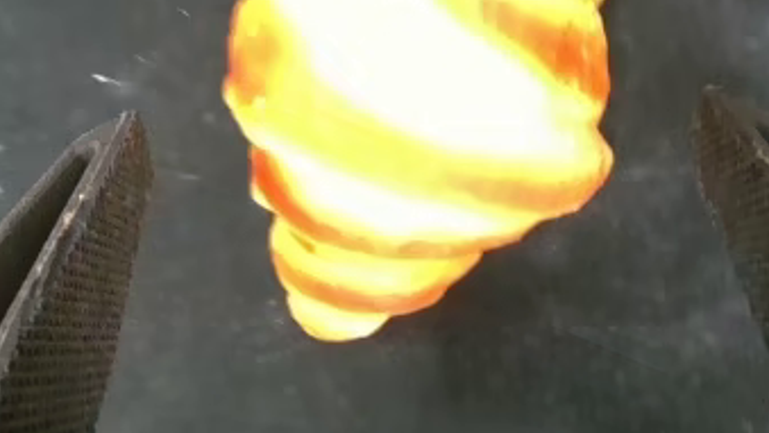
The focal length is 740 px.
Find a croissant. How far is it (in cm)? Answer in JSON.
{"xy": [416, 87], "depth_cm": 11.7}
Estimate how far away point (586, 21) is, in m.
0.13
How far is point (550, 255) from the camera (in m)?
0.20
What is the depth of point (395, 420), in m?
0.21
